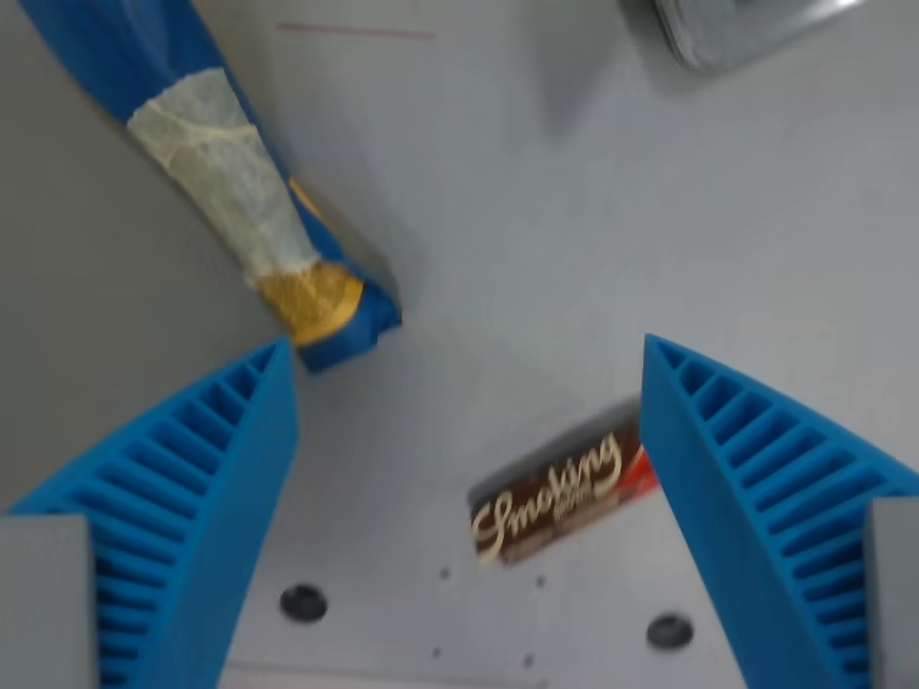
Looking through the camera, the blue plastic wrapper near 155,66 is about 22.6 centimetres away.
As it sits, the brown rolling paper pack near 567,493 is 2.3 centimetres tall.
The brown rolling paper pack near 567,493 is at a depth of 29.6 centimetres.
